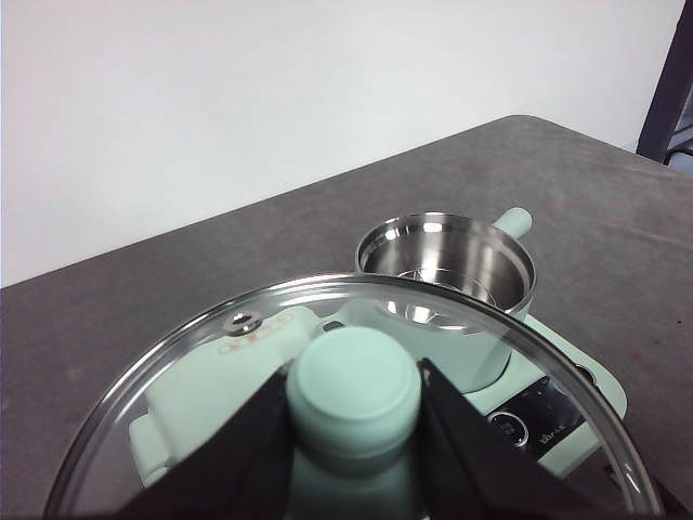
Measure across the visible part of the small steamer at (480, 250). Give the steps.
Actual size ≈ 14.0 cm
Edge pixels: (383, 223), (534, 266)
Size in pixels = √((534 − 383)² + (266 − 223)²) = 157 px
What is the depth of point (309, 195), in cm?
80.7
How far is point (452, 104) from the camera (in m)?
0.954
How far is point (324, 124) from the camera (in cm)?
79.8
